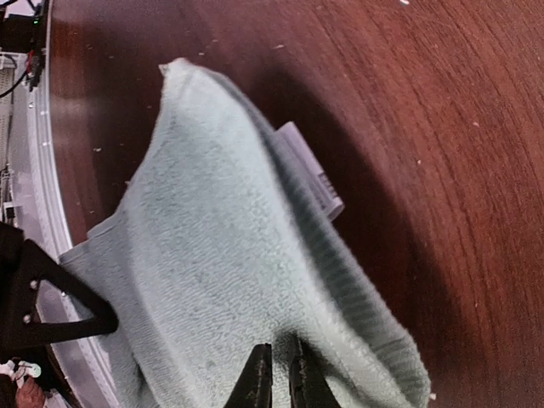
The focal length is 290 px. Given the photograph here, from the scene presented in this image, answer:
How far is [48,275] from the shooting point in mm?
131

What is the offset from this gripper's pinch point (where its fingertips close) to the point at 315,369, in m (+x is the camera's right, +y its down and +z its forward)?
(0.010, -0.007, -0.019)

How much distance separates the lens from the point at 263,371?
0.073 metres

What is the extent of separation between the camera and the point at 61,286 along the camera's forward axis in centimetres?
13.8

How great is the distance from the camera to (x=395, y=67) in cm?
7.3

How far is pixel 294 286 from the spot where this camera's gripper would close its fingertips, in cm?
3.0

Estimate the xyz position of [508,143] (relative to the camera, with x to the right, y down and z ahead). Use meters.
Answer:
(0.062, -0.016, 0.059)

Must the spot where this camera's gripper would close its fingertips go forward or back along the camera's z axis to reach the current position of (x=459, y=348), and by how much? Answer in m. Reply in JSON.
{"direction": "back", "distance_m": 0.022}

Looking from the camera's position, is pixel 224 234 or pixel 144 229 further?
pixel 144 229

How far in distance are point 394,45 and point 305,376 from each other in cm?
9.8

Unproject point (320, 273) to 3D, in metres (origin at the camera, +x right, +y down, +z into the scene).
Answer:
(0.013, 0.020, 0.081)

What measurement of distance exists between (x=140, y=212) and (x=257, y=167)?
0.076 meters

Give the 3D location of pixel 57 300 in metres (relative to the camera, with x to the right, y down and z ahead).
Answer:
(-0.325, 0.146, 0.325)

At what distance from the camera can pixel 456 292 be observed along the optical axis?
70 millimetres

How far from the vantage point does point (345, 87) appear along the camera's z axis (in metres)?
0.082

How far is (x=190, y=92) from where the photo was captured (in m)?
0.096

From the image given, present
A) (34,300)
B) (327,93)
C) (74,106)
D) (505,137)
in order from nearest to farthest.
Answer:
(505,137), (327,93), (34,300), (74,106)

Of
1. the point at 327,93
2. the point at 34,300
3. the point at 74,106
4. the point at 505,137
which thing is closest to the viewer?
the point at 505,137

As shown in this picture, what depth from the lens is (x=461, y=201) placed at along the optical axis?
6.8 cm

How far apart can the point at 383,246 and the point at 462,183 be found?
0.098ft

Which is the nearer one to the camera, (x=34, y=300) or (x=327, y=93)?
(x=327, y=93)

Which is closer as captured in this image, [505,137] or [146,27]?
[505,137]

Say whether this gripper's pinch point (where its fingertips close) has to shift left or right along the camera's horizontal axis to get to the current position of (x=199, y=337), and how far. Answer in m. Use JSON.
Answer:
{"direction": "left", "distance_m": 0.036}

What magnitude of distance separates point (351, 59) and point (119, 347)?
0.640 feet

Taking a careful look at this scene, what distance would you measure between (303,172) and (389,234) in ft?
0.104

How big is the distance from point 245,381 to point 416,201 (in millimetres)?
69

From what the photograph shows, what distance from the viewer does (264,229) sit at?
0.296 ft
